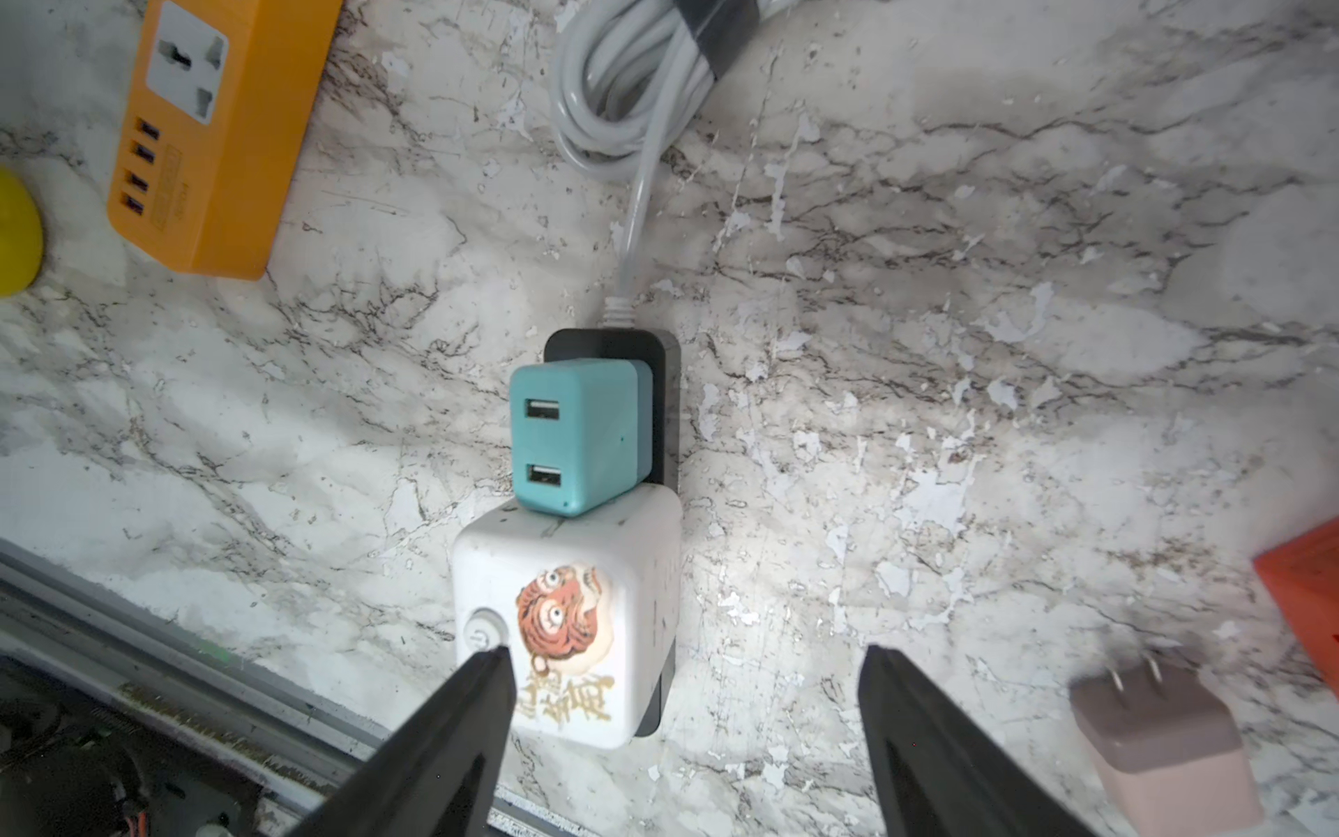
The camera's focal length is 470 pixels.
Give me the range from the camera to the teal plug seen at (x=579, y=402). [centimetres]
13.4
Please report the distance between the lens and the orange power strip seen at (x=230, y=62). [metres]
0.187
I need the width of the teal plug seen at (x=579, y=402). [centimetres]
4.7
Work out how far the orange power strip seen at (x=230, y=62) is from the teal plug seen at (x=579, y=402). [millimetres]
205
